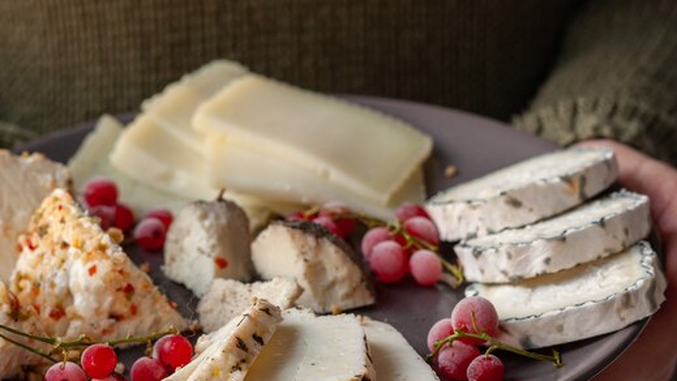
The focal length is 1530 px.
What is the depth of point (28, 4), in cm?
73.0
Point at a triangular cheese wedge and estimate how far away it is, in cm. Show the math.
Pixel: (85, 278)
Endpoints: (28, 232), (151, 333)
Apparent size = sqrt((151 - 28)^2 + (333 - 232)^2) = 159 px
True size ≈ 5.9 cm
Distance from the camera = focal length * true size / apparent size = 1530 * 5.9 / 159 = 56.8 cm
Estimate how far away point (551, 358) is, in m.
0.532
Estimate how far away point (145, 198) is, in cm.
66.9
